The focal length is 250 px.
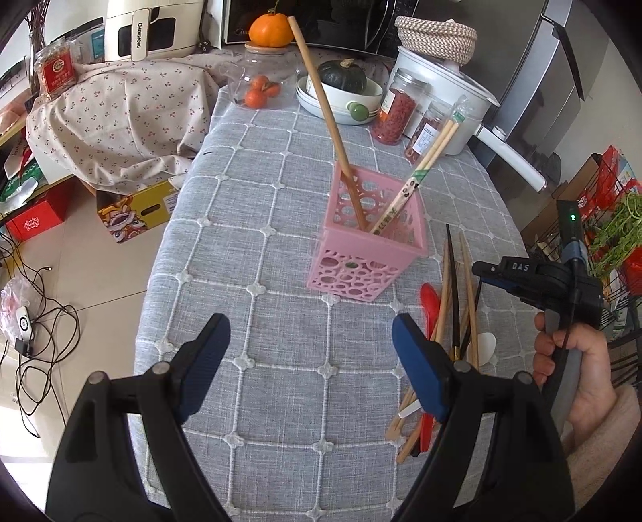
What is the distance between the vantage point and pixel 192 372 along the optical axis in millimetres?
70

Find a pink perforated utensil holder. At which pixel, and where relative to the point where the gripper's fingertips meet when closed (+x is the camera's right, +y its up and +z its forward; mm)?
(368, 241), offset (38, 42, 29)

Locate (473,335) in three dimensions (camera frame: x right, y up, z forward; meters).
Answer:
(0.185, -0.093, 0.224)

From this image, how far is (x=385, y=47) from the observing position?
44.5cm

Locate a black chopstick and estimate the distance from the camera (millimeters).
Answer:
(453,281), 262 millimeters

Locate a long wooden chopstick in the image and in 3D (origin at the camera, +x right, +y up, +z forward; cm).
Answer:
(324, 108), at (1.0, 9.7, 14.6)

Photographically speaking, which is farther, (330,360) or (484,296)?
(484,296)

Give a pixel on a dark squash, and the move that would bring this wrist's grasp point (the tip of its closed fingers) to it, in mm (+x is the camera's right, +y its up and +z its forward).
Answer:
(342, 76), offset (58, 350, 226)

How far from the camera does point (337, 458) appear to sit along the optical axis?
15.1 centimetres

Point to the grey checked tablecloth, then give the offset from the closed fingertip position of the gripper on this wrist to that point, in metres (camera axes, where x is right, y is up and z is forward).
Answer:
[257,248], offset (-0.054, 0.039, 0.119)

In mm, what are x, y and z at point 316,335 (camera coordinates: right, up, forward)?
(6, -74, 212)

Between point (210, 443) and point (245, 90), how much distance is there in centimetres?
51.2

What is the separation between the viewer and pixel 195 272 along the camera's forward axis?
0.724ft

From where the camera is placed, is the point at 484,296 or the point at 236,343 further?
the point at 484,296

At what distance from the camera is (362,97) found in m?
0.359

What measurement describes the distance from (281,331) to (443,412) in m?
0.167

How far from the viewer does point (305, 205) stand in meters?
0.292

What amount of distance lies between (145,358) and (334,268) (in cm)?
18.4

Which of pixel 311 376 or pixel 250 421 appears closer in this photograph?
pixel 250 421

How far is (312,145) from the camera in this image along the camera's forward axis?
361 mm

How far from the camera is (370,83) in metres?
0.415

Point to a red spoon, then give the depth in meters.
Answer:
[429, 300], 0.246 meters

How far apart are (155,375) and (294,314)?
0.529 feet
